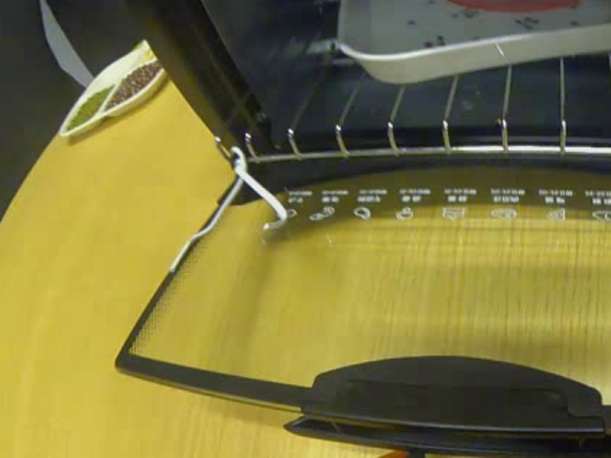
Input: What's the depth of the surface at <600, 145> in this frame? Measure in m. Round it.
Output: Somewhere near 0.15 m.
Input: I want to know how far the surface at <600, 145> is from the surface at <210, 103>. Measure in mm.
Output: About 171 mm apart.
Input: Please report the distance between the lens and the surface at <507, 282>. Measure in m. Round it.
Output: Close to 0.17 m.
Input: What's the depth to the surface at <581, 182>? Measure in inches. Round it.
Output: Somewhere near 7 in.
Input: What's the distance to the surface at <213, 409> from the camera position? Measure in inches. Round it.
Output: Approximately 8 in.
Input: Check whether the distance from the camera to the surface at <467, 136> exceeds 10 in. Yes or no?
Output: no
